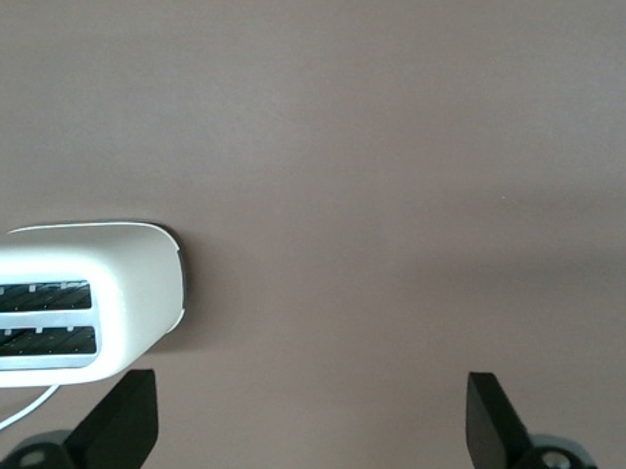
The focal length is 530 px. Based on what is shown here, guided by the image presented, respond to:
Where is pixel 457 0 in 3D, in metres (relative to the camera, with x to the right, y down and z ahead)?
(0.161, -0.259, 0.560)

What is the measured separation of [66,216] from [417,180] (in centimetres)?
41.3

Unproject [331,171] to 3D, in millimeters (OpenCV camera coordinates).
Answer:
(22, -72, 601)

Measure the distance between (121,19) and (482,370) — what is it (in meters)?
0.582

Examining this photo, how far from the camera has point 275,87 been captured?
23.28 inches

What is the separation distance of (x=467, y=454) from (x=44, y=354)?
482mm

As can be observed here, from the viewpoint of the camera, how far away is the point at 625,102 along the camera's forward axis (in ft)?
1.844

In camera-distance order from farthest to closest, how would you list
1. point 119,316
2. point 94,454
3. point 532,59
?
point 532,59 > point 119,316 > point 94,454

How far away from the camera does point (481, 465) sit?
0.439 feet

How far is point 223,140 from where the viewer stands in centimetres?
60.6

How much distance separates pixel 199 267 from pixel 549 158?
0.423m

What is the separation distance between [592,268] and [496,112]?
0.702 feet

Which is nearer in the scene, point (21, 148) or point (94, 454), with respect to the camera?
point (94, 454)

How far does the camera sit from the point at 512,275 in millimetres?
603

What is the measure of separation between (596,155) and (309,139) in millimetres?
327

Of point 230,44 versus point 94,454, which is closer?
point 94,454

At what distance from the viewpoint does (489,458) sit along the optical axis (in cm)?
12.7

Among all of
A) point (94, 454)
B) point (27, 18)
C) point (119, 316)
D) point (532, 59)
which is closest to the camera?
point (94, 454)

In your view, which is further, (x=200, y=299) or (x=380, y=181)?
(x=200, y=299)

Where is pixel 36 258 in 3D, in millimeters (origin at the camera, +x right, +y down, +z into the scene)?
(-251, 21, 495)

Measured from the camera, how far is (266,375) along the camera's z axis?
64.5 centimetres

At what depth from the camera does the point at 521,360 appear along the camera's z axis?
0.617 meters

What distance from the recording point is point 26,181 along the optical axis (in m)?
0.632
